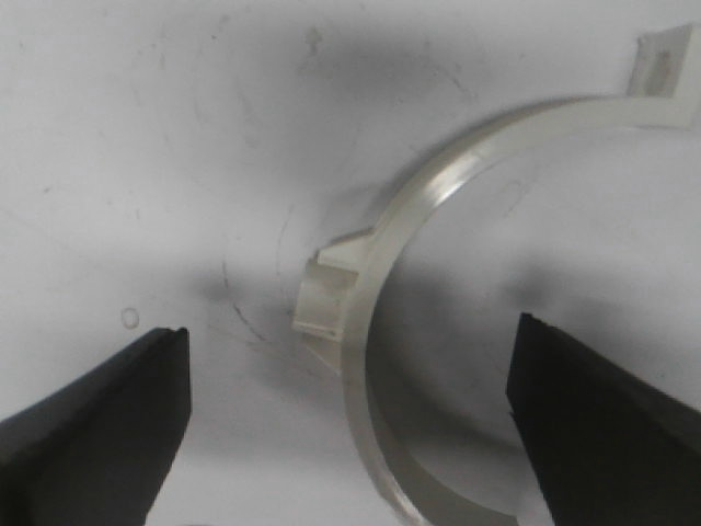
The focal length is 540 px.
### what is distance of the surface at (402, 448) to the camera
5.9 in

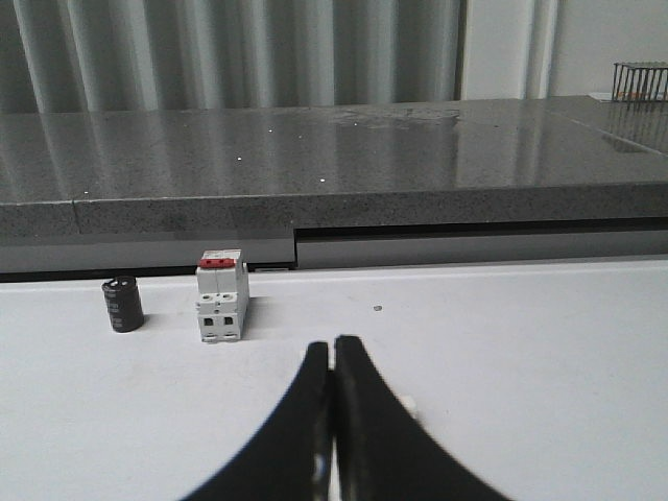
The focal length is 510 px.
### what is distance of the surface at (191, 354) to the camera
17.9 in

